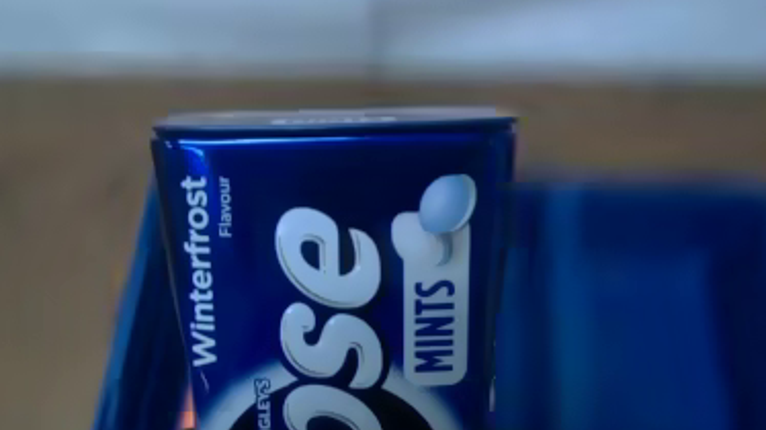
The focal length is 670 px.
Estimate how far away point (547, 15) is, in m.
0.392
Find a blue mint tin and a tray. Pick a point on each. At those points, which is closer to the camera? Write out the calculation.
Blue mint tin: at (322, 347), depth ≈ 7.0 cm
Tray: at (672, 365), depth ≈ 34.7 cm
Comparison: 7.0 < 34.7
Closer to the camera: blue mint tin
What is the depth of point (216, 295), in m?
0.069
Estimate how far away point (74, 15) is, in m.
0.426
